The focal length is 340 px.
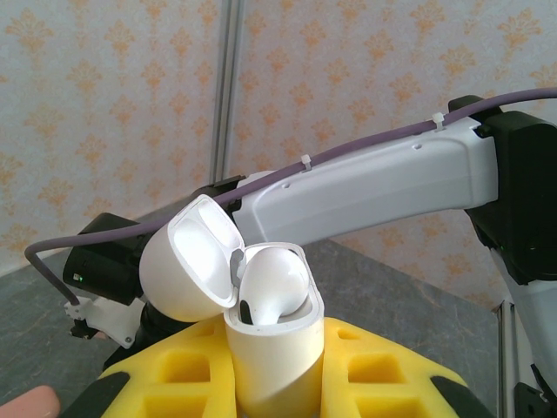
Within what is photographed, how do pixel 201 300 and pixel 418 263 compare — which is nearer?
pixel 201 300

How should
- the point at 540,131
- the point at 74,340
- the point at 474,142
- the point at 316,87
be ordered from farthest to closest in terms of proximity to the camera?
the point at 316,87 > the point at 74,340 > the point at 474,142 > the point at 540,131

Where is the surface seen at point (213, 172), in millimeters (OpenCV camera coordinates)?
(-165, -100, 931)

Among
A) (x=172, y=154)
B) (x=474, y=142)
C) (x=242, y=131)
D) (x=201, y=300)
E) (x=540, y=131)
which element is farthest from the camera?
(x=242, y=131)

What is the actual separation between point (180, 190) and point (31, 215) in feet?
1.134

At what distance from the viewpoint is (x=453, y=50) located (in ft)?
1.917

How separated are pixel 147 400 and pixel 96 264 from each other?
0.258 meters

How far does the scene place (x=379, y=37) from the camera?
637 millimetres

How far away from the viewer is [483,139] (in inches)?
8.30

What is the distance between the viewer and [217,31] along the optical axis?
30.08 inches

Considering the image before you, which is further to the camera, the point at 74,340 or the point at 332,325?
the point at 74,340

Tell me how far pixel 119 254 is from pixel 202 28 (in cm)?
61.3

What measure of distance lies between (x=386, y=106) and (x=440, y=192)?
1.617 feet

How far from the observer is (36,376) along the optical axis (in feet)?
1.317

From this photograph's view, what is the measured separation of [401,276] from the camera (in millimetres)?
694

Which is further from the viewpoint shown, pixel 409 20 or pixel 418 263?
pixel 418 263

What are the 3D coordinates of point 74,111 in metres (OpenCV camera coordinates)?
(-0.331, -0.163, 0.562)

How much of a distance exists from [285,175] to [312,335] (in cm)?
19.6

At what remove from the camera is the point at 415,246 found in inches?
28.85

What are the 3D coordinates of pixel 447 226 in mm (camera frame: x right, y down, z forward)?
(349, 34, 684)

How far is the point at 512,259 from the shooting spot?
233mm

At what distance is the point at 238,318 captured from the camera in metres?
0.068

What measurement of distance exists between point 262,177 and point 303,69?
0.554 m
